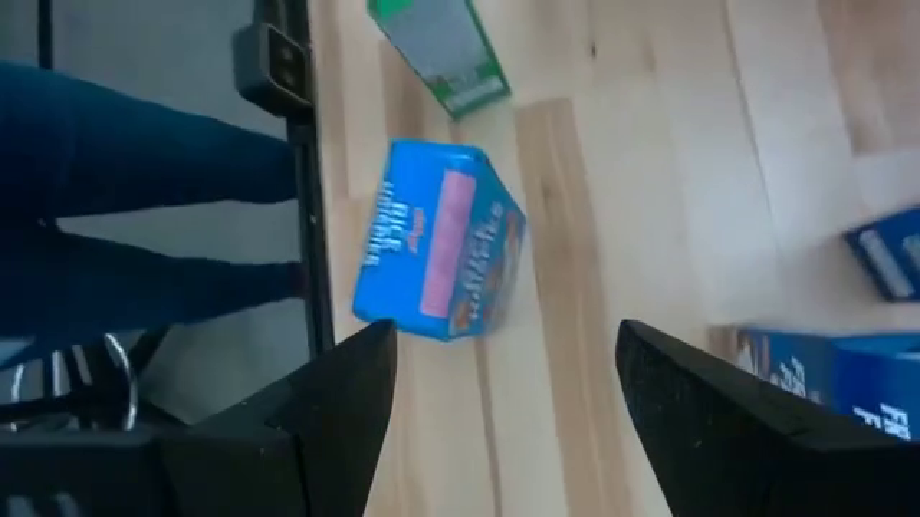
### How big a vertical shift, in the end effector's frame, aims the gripper at the blue cereal carton near (446,236)?
Up 4mm

### I need to line up with the blue box near (883,241). How far sideways?
Right 183mm

### Could you tell me how far to the left or right the green carton near (433,28) is from the fingers?
Left 24mm

### Which way is the blue cereal carton near (446,236) from the fingertips, left or right, and how far?
Left 17mm

### How much approach distance remains between the fingertips and the blue box near (883,241)?
106mm

### I want to know how far the blue cereal carton near (446,236) is from the camera.
170mm

### Looking at the wrist feed, should the fingers be moved up or down to point at the green carton near (433,28)?
Up

